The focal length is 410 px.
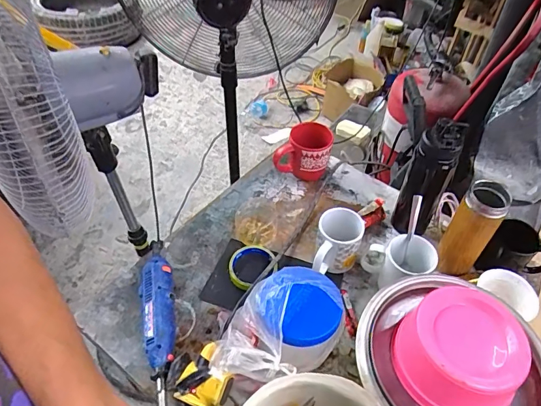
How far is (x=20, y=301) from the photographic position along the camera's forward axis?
1.081 ft

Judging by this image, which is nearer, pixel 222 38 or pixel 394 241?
pixel 394 241

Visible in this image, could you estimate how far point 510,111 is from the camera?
1.010 meters

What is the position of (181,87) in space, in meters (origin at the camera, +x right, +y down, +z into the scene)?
(-0.549, -0.711, 2.593)

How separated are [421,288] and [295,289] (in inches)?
7.48

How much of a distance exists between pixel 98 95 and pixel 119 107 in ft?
0.126

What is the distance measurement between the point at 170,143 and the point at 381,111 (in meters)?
1.090

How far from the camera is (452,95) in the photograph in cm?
159.7

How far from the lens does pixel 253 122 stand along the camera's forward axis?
2.361 meters

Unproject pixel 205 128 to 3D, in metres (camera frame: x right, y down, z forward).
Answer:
(-0.358, -0.413, 2.339)

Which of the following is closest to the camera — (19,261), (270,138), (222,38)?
(19,261)

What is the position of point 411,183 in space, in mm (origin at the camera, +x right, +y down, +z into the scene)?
(266, -37, 768)

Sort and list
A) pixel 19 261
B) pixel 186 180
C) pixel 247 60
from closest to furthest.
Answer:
pixel 19 261, pixel 247 60, pixel 186 180

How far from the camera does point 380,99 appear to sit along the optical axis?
203.5 centimetres

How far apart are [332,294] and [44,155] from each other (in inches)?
20.94

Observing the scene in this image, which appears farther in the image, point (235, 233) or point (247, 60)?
point (247, 60)

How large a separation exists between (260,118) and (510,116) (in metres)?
1.557

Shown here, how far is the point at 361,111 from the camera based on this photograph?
2015mm

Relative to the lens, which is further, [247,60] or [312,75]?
[312,75]

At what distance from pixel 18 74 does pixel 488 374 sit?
0.786 metres

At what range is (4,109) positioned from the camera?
27.08 inches

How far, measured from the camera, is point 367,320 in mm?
572

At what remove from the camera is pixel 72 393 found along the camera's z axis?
312 mm
